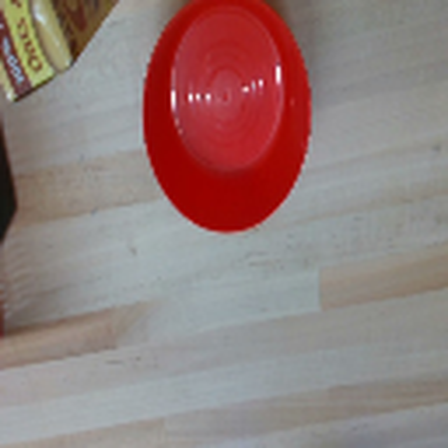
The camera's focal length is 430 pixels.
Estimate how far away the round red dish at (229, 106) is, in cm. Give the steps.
Actual size: about 12.4 cm
Opposite edges: (145, 115), (309, 115)
Size in pixels = 309 - 145 = 164 px
Distance from the camera = focal length * actual size / size in pixels = 430 * 12.4 / 164 = 32.5 cm
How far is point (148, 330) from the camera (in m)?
0.419
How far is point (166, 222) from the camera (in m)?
0.384
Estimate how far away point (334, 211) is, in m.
0.378
